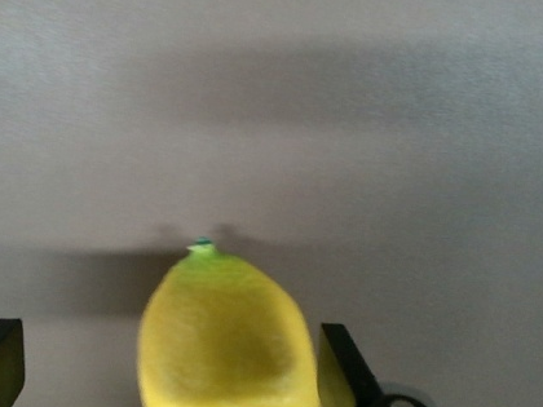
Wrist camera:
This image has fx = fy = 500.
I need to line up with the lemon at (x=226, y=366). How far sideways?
right by 1.8 cm
